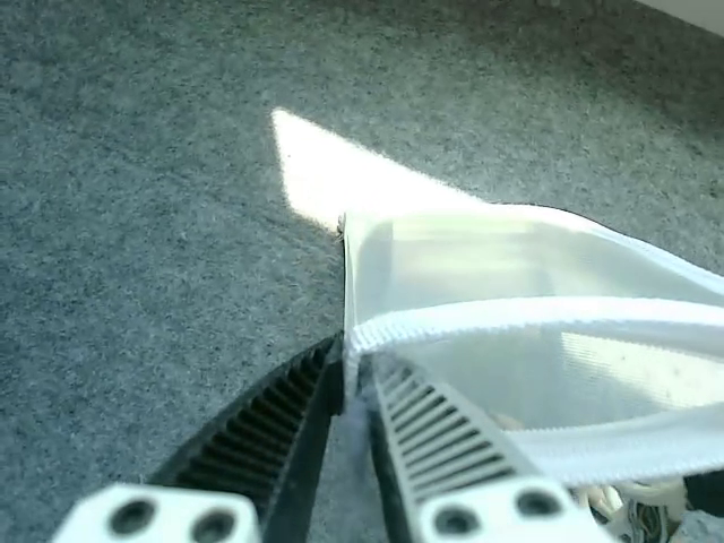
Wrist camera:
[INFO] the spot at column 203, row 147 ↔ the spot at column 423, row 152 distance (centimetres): 14.0
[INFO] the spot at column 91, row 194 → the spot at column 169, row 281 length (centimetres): 7.4
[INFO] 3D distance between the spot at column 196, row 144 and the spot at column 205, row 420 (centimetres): 16.8
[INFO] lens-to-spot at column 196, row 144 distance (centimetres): 32.1
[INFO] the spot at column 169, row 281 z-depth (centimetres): 28.8
